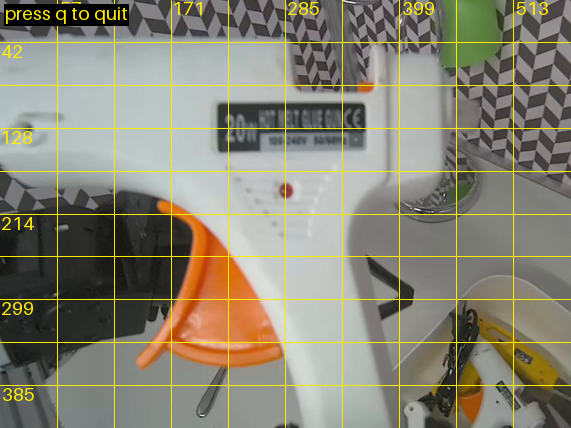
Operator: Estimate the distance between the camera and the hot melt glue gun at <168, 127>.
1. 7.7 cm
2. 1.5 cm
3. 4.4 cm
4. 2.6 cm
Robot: 1
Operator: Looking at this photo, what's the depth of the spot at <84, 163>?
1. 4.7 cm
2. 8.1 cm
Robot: 2
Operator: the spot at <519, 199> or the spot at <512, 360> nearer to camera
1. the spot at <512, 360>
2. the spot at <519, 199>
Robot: 1
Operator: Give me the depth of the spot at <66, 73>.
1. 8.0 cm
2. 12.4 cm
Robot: 1
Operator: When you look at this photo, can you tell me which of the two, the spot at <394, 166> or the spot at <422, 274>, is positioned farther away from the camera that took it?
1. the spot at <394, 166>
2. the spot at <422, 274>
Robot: 2
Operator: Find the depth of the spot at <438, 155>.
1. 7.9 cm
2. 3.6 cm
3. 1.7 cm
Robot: 1
